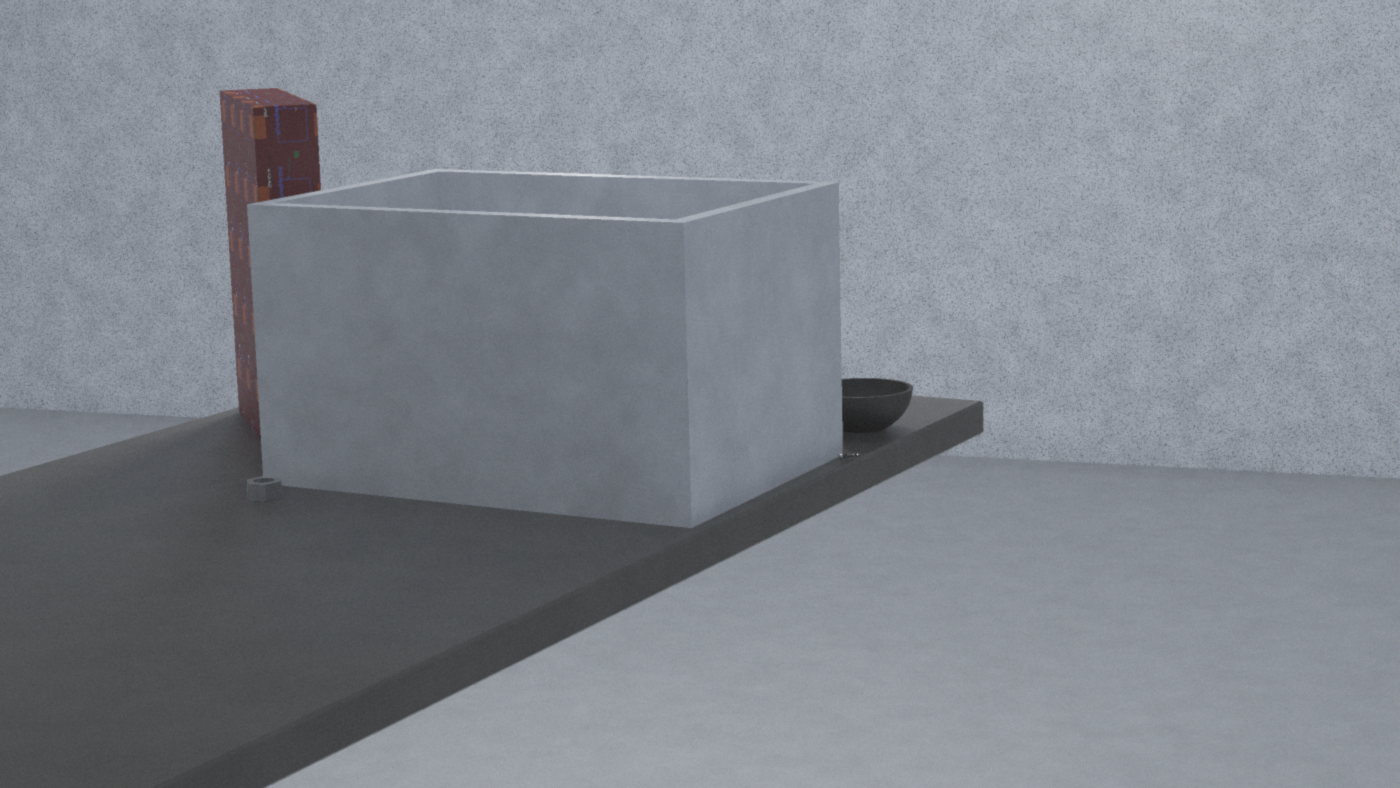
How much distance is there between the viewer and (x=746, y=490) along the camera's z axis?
1898 mm

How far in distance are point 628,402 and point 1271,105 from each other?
3357 mm

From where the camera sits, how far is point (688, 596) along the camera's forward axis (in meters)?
4.27

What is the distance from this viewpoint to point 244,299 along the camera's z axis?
2181mm

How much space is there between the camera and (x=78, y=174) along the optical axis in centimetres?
586.1

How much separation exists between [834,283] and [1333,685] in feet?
6.41

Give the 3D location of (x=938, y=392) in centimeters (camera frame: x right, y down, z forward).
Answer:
(49.3, -0.3, 526.5)

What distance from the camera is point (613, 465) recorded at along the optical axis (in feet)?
6.05

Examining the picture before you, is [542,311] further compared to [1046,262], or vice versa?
[1046,262]

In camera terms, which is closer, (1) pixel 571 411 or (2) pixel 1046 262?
(1) pixel 571 411

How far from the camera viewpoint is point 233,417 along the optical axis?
2.26m

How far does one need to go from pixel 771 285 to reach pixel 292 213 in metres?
0.37

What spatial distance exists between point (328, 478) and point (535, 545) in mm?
253

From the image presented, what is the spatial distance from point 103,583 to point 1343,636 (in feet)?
8.70

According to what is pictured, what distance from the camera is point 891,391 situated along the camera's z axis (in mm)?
2170

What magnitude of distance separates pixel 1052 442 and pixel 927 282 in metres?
0.41

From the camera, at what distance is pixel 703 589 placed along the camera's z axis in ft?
14.14

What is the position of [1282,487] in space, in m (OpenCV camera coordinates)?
(1.128, 0.181, 4.932)

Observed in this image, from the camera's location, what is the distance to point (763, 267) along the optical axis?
6.226 feet

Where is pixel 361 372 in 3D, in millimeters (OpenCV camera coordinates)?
(-257, -16, 1934)
